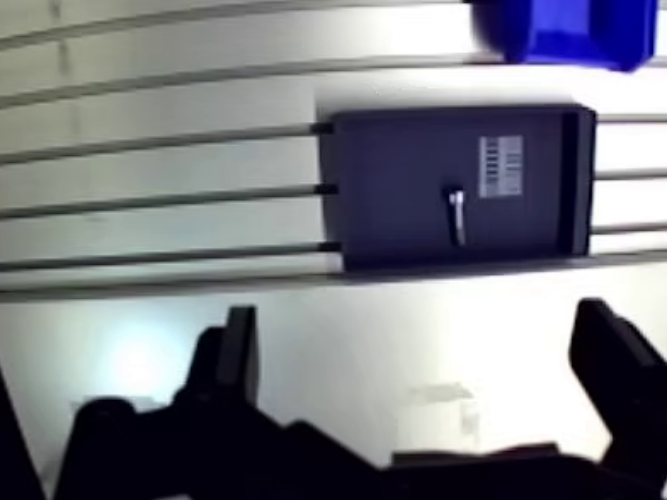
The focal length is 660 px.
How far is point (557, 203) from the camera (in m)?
0.52
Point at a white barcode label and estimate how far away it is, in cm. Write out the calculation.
Pixel: (499, 148)
Edge pixels: (501, 136), (501, 196)
Apparent size = 196 - 136 = 60 px
Actual size ≈ 4.9 cm
Distance from the camera = focal length × actual size / apparent size = 660 × 4.9 / 60 = 53.9 cm
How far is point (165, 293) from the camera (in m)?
0.55
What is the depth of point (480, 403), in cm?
58.4
